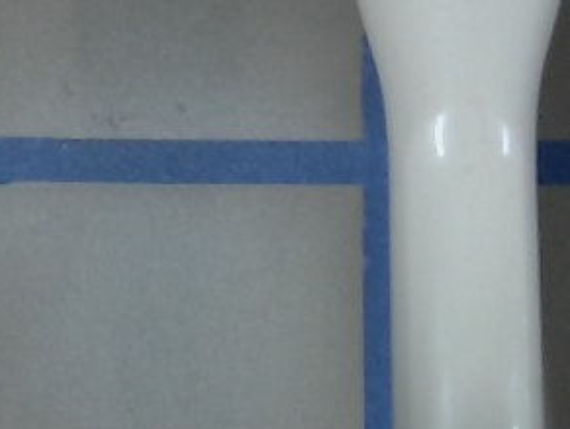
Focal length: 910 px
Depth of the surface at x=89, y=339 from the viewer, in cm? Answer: 22.0
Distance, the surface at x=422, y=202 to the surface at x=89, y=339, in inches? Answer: 4.3
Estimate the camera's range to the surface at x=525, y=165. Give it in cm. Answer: 14.1
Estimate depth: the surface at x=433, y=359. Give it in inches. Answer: 5.4
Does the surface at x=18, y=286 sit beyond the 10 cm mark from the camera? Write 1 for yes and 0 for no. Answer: 1
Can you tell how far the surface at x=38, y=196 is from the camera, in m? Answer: 0.215
